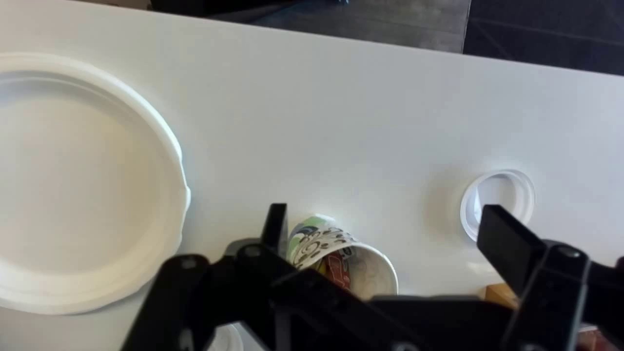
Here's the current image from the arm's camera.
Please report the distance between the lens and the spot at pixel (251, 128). 34.2 cm.
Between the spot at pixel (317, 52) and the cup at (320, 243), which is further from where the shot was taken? The spot at pixel (317, 52).
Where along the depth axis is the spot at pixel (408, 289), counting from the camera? 41.6 cm.
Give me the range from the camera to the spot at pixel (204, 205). 34.9 cm.
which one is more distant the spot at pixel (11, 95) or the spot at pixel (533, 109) The spot at pixel (533, 109).
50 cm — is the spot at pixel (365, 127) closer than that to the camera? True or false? True.
